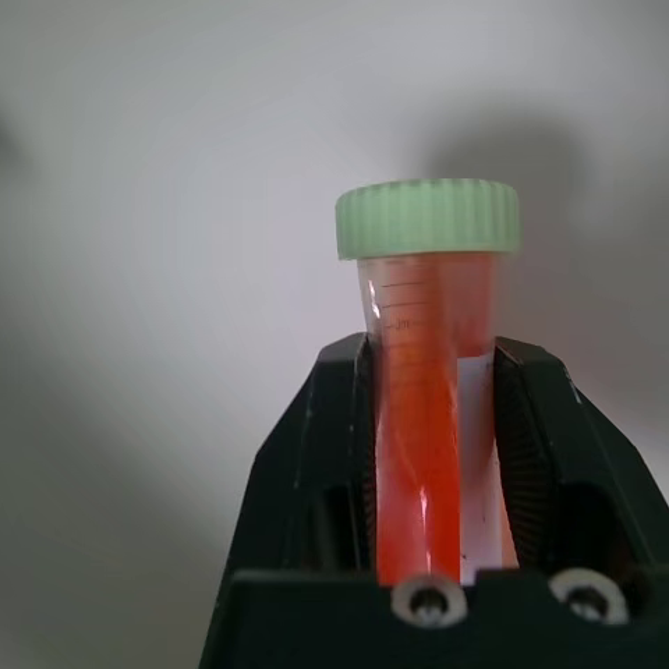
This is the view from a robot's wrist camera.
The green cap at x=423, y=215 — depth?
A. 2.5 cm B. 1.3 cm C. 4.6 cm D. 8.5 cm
D
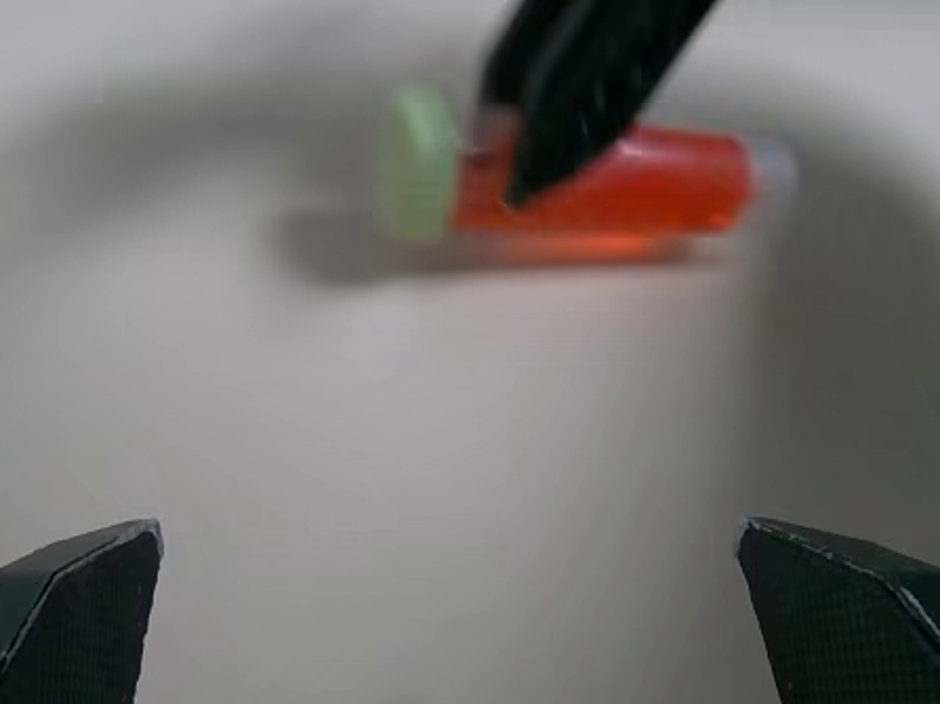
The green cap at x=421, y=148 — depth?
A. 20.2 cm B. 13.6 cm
A
